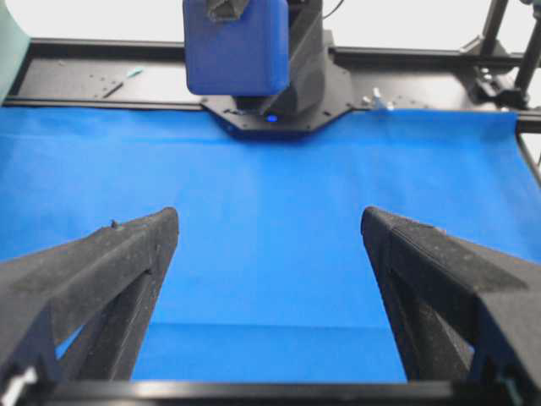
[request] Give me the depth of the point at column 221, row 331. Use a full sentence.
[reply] From the lens, the point at column 221, row 331 is about 0.473 m away.
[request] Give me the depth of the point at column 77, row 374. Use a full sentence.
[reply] From the lens, the point at column 77, row 374 is about 0.124 m away.
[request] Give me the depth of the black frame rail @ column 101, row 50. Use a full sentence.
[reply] From the lens, the black frame rail @ column 101, row 50 is about 0.827 m away.
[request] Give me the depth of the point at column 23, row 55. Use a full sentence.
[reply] From the lens, the point at column 23, row 55 is about 0.801 m away.
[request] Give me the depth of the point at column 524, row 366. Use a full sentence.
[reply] From the lens, the point at column 524, row 366 is about 0.081 m away.
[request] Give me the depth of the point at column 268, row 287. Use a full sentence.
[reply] From the lens, the point at column 268, row 287 is about 0.509 m away.
